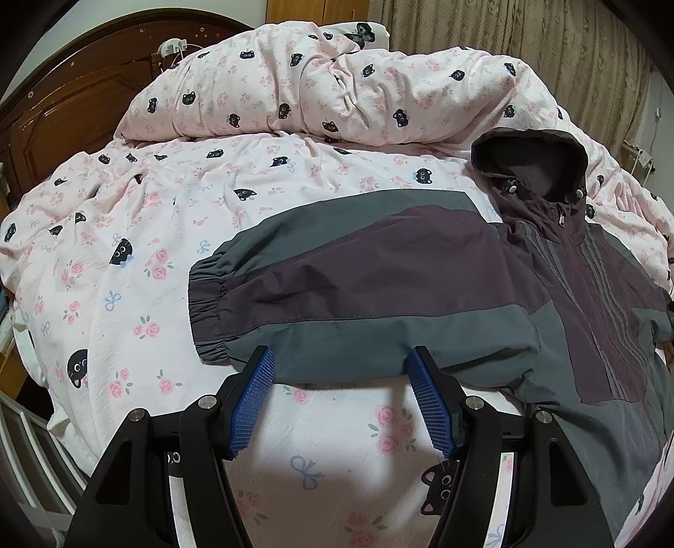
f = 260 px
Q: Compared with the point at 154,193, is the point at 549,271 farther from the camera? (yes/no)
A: No.
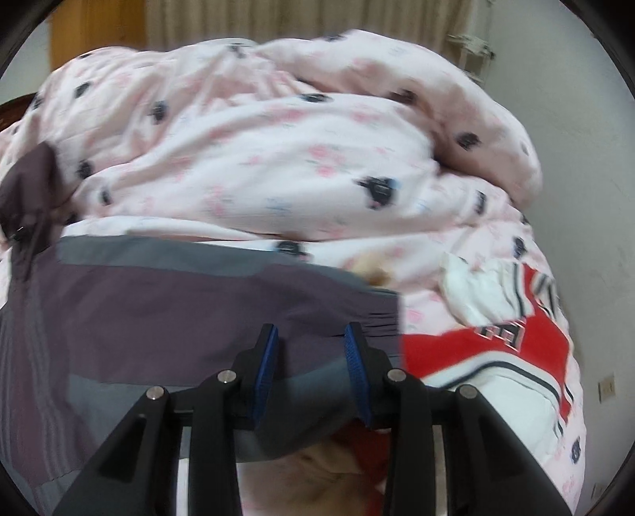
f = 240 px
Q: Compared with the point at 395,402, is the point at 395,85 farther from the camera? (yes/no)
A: Yes.
